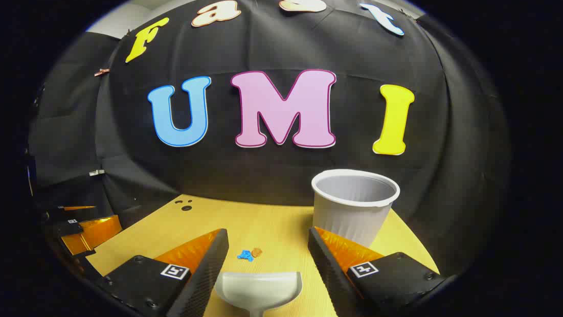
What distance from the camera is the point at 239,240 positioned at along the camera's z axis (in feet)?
1.525

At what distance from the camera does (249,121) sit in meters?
0.546

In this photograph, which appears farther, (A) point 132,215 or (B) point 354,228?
(A) point 132,215

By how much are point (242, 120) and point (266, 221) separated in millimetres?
438

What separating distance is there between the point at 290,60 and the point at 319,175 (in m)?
0.421

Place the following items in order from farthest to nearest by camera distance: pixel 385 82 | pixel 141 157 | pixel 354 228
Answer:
pixel 141 157 > pixel 385 82 > pixel 354 228

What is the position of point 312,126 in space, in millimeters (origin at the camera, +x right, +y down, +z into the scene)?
(106, -123, 534)

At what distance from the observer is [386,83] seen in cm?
43.8

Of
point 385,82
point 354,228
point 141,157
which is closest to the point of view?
point 354,228

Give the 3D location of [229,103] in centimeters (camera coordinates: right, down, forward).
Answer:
(-18.0, -22.5, 53.0)

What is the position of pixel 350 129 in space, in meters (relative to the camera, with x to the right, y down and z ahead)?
(0.244, -0.116, 0.531)

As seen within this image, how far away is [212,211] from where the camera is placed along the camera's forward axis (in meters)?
0.628

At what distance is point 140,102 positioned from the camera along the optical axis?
19.97 inches

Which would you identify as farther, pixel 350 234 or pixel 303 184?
pixel 303 184

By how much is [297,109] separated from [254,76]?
7.54 inches

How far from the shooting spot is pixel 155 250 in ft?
1.075

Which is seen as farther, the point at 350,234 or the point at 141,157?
the point at 141,157

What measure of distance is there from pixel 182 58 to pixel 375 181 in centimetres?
81.5

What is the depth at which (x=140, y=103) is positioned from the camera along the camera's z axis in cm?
51.0

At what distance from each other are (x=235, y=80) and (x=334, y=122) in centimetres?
37.5

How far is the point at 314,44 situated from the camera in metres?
0.418

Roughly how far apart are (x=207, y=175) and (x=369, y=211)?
2.088 ft

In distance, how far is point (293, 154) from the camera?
0.591m
